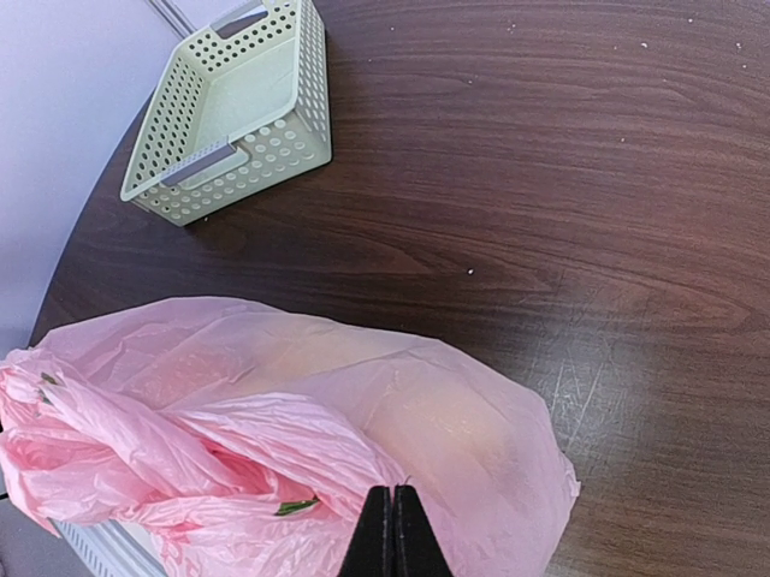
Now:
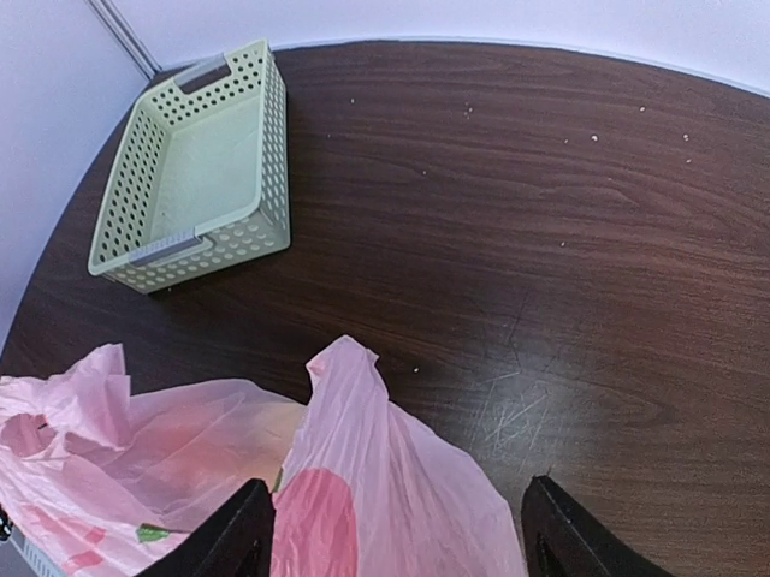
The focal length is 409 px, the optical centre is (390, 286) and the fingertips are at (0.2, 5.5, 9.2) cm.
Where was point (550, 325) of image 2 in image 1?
[617, 219]
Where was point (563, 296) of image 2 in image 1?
[628, 190]
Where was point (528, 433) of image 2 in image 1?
[603, 339]
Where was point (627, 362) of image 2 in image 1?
[706, 260]
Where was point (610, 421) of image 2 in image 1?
[693, 325]
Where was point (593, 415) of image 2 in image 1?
[674, 317]
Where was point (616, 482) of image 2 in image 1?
[706, 399]
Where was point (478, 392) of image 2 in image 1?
[542, 293]
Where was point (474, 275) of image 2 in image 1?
[530, 172]
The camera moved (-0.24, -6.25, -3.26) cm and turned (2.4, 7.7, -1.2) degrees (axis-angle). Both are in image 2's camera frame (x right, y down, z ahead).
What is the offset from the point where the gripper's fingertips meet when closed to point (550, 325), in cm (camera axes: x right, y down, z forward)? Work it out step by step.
In image 1: (617, 219)
Lens distortion: too large to triangulate
Depth by eye ≈ 30.1 cm
Right of the camera ≈ 12.4 cm
Down from the camera ≈ 3.0 cm
Offset = (right, down, depth) - fingertips = (12.4, 3.0, 30.1) - (0.2, 5.5, 9.2) = (12.2, -2.5, 20.9) cm
Would closing now pinch that exact spot? no
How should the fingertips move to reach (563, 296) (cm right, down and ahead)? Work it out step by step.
In image 1: (628, 190)
Lens distortion: too large to triangulate
Depth by eye ≈ 30.7 cm
Right of the camera ≈ 13.8 cm
Down from the camera ≈ 0.8 cm
Offset = (right, down, depth) - fingertips = (13.8, 0.8, 30.7) - (0.2, 5.5, 9.2) = (13.6, -4.7, 21.5) cm
Would closing now pinch that exact spot? no
